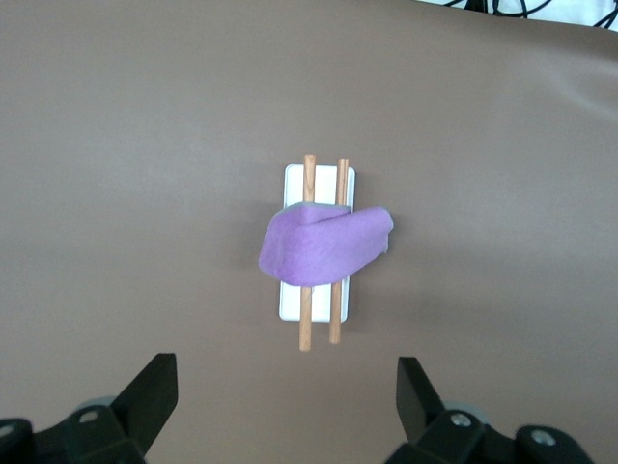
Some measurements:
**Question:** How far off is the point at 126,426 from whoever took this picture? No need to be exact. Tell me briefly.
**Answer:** Somewhere near 0.11 metres.

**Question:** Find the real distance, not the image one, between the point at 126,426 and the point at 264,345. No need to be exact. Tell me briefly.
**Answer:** Estimated: 0.50 metres.

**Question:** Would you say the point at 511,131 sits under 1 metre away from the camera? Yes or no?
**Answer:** Yes.

